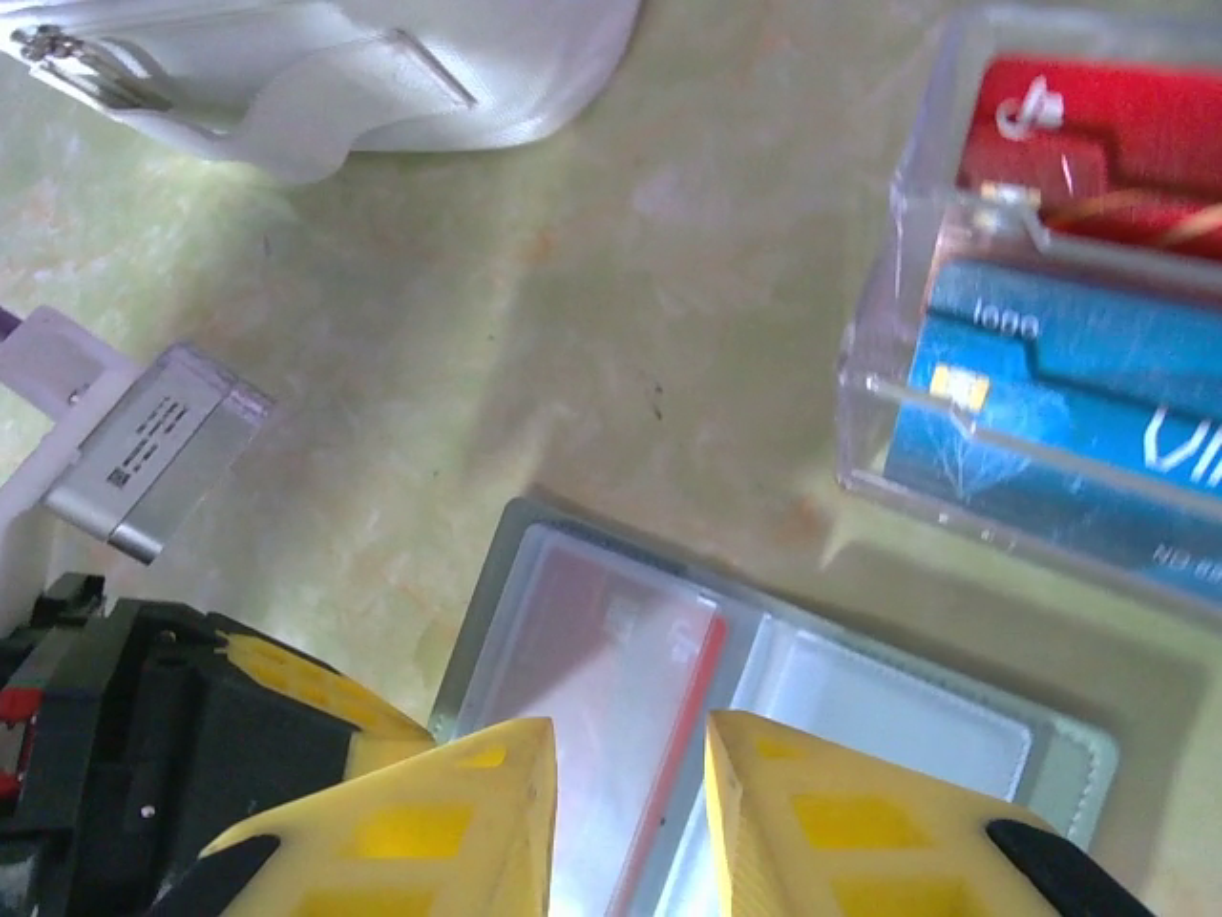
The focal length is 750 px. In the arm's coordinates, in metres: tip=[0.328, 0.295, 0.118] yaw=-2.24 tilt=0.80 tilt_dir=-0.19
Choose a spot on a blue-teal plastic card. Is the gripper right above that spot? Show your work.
Blue-teal plastic card: at (1070, 423)
Going straight down, the gripper lands at: (801, 701)
Error right in the image ≈ 0.062 m
Error up in the image ≈ 0.053 m
Image right, in the arm's axes = (cos(yaw), sin(yaw)) = (cos(-2.24), sin(-2.24)) = (-0.620, -0.784)
Image up, in the arm's axes = (-sin(yaw), cos(yaw)) = (0.784, -0.620)
Move = error right × image right + error up × image up = 0.062 × (-0.620, -0.784) + 0.053 × (0.784, -0.620) = (0.003, -0.081) m
Goal = tip + move = (0.328, 0.295) + (0.003, -0.081) = (0.331, 0.214) m
Length of the move = √(0.003² + (-0.081)²) = 0.081 m
Lined up (within 0.02 m)? 0.081 ≥ 0.02, so no
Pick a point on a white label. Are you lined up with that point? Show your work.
White label: at (159, 444)
Going straight down, the gripper lands at: (801, 701)
Error right in the image ≈ -0.102 m
Error up in the image ≈ 0.055 m
Image right, in the arm's axes = (cos(yaw), sin(yaw)) = (cos(-2.24), sin(-2.24)) = (-0.620, -0.784)
Image up, in the arm's axes = (-sin(yaw), cos(yaw)) = (0.784, -0.620)
Move = error right × image right + error up × image up = -0.102 × (-0.620, -0.784) + 0.055 × (0.784, -0.620) = (0.106, 0.046) m
Goal = tip + move = (0.328, 0.295) + (0.106, 0.046) = (0.434, 0.341) m
Length of the move = √(0.106² + 0.046²) = 0.116 m
Lined up (within 0.02 m)? 0.116 ≥ 0.02, so no
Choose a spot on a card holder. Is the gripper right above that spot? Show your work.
Card holder: at (858, 717)
Going straight down, the gripper lands at: (801, 701)
Error right in the image ≈ 0.012 m
Error up in the image ≈ -0.003 m
Image right, in the arm's axes = (cos(yaw), sin(yaw)) = (cos(-2.24), sin(-2.24)) = (-0.620, -0.784)
Image up, in the arm's axes = (-sin(yaw), cos(yaw)) = (0.784, -0.620)
Move = error right × image right + error up × image up = 0.012 × (-0.620, -0.784) + (-0.003) × (0.784, -0.620) = (-0.010, -0.008) m
Goal = tip + move = (0.328, 0.295) + (-0.010, -0.008) = (0.318, 0.287) m
Length of the move = √((-0.010)² + (-0.008)²) = 0.013 m
Lined up (within 0.02 m)? 0.013 < 0.02, so yes
